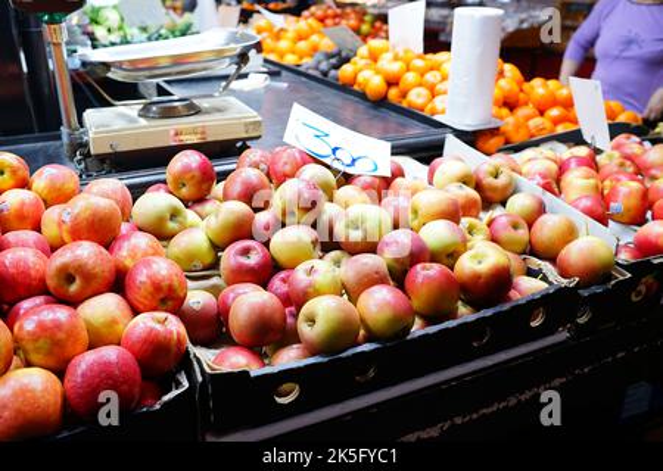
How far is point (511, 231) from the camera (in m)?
1.506
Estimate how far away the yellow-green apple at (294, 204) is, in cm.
136.8
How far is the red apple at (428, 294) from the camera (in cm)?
120.5
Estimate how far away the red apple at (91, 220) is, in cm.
117.6
